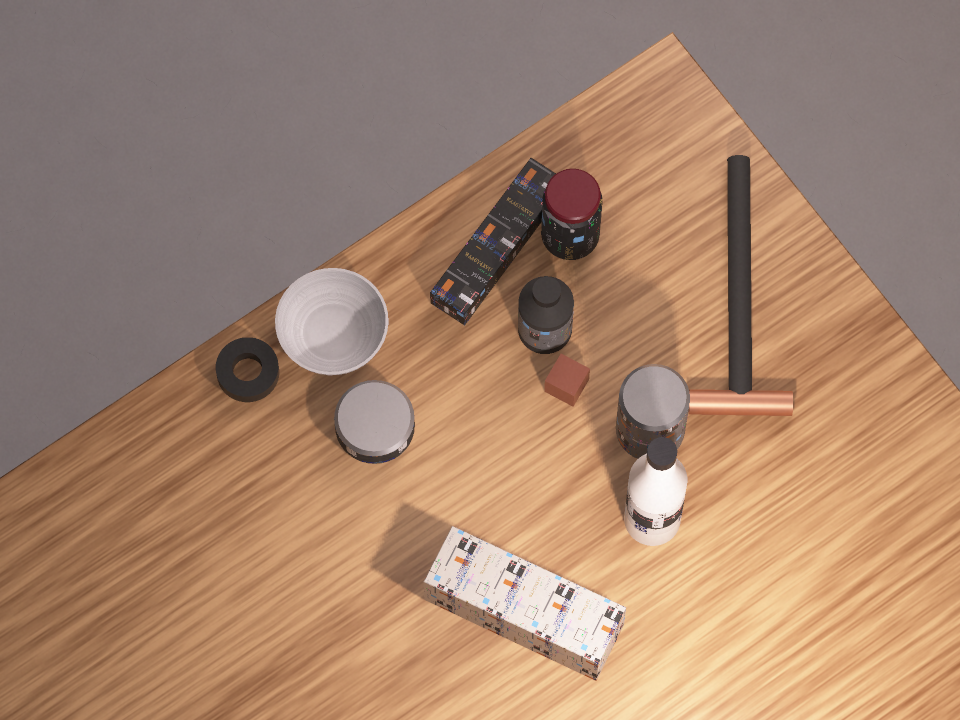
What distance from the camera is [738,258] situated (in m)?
4.039

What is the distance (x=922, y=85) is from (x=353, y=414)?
53.32 inches

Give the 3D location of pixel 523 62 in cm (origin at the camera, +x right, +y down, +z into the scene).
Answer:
(5.8, -40.0, 504.2)

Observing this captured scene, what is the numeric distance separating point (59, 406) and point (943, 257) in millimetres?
1177

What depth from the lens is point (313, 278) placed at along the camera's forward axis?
158.51 inches

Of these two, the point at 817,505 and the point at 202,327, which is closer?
the point at 817,505

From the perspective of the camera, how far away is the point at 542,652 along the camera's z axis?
390.7 cm

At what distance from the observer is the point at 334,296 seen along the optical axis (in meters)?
4.043

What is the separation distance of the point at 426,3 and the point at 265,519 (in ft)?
4.230

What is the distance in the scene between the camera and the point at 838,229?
4962 millimetres

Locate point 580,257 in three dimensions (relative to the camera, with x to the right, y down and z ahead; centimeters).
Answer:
(10.9, -11.1, 405.7)

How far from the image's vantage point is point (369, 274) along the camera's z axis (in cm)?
406.0

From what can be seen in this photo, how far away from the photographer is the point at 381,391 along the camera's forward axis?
13.054 feet

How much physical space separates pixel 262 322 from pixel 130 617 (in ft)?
1.163

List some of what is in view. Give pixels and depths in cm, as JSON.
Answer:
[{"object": "can", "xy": [374, 421], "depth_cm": 396.8}, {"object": "box", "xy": [524, 603], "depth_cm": 386.5}]

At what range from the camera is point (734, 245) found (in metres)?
4.046

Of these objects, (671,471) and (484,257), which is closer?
(671,471)

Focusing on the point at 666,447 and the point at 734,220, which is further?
the point at 734,220
